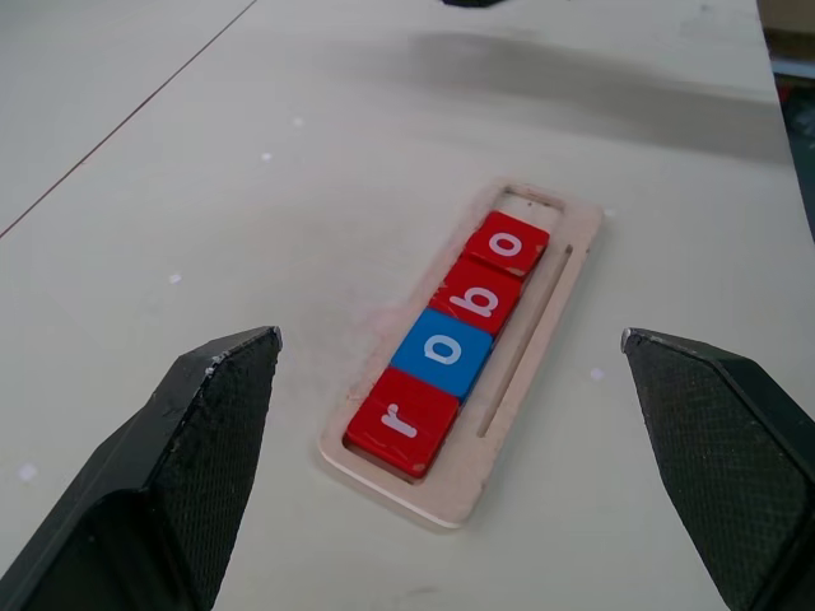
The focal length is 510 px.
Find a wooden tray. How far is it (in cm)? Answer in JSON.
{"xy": [439, 499], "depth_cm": 16.7}
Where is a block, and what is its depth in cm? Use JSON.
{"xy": [442, 350], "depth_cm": 19.6}
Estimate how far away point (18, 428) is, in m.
0.182
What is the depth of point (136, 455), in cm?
6.1
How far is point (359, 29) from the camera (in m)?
0.355
